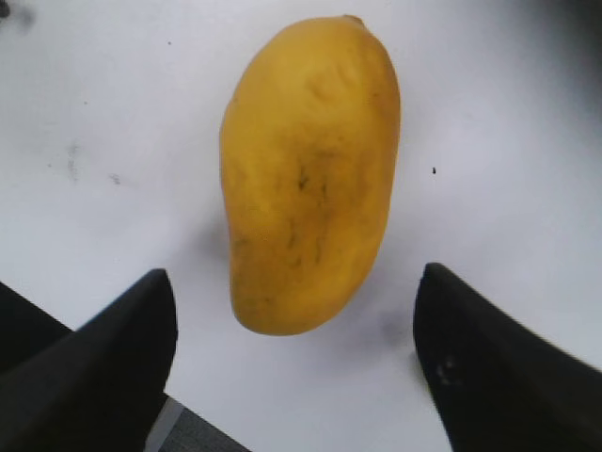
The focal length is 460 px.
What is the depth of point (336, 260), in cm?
15.5
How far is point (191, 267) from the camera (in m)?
0.209
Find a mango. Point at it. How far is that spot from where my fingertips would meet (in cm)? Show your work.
Where the fingertips would meet: pixel (298, 305), depth ~ 12.1 cm
Mango: pixel (309, 161), depth ~ 14.1 cm
Forward = object depth - fingertip depth = 14.1 - 12.1 = 2.0 cm
Right of the fingertips ~ 0.3 cm
Down from the fingertips ~ -4.0 cm
Distance = sqrt(forward**2 + right**2 + down**2) = sqrt(2.0**2 + 0.3**2 + (-4.0)**2) = 4.5 cm
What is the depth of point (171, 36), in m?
0.175
